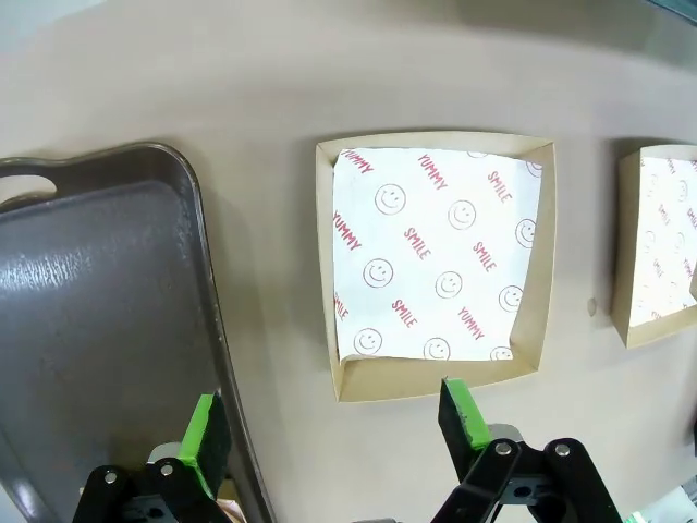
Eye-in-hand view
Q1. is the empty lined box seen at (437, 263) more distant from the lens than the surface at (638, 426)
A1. no

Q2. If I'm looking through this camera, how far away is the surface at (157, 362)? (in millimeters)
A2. 234 mm

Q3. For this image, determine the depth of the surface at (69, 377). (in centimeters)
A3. 23.2 cm

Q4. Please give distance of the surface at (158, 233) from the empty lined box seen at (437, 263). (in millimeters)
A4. 168 mm

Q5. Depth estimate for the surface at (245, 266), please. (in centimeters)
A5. 22.9 cm

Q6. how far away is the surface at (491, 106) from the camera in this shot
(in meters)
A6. 0.216 m

